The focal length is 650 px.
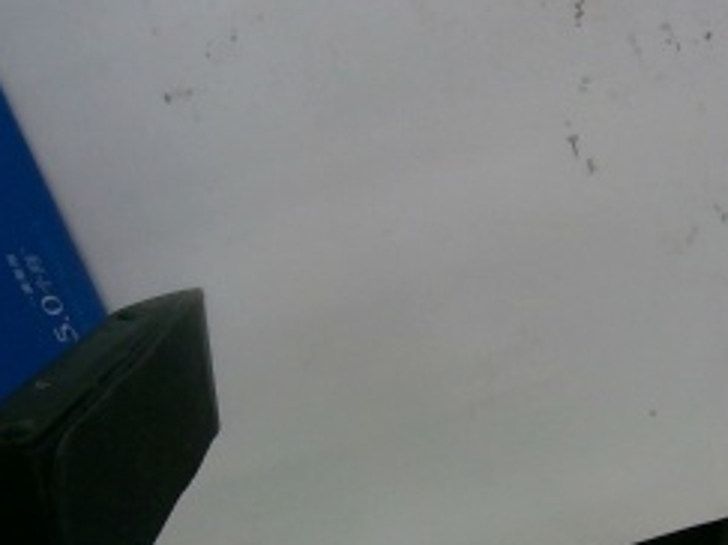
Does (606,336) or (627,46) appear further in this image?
(606,336)

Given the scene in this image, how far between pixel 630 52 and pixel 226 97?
142 mm

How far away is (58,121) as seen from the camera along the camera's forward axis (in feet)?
0.804

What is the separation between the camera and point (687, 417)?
0.240m

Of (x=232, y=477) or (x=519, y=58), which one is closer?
(x=519, y=58)

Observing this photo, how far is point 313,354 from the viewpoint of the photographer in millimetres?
252

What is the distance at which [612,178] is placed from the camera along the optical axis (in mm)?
226

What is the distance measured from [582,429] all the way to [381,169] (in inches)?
4.98

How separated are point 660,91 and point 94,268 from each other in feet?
0.709

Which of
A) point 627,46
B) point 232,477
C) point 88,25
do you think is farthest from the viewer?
point 232,477

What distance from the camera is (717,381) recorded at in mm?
236

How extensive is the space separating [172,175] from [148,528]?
7.12 inches

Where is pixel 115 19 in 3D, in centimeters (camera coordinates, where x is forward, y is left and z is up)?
(23.5, 8.5, 8.8)

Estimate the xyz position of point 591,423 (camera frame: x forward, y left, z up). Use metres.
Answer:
(0.245, -0.089, -0.059)

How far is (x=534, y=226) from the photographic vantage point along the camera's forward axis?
0.762ft

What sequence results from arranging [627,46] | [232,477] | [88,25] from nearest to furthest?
[627,46], [88,25], [232,477]

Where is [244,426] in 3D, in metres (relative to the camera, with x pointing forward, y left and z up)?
(0.261, 0.046, -0.061)

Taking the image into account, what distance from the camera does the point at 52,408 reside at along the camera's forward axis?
0.069 metres

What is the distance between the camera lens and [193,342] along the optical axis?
0.095 meters

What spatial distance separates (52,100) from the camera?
0.244 m

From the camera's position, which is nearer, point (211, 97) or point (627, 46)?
point (627, 46)

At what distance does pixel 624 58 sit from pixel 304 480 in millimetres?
200

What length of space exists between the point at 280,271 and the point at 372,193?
4.5 cm
